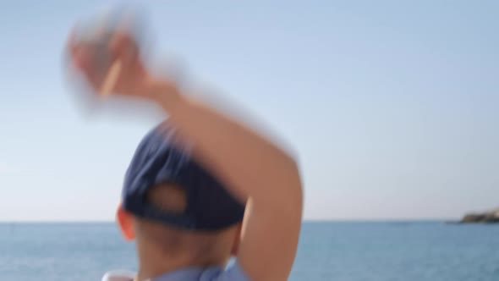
Question: How far does the camera sit from the navy blue cap? No need to be exact.
Answer: About 1.4 meters.

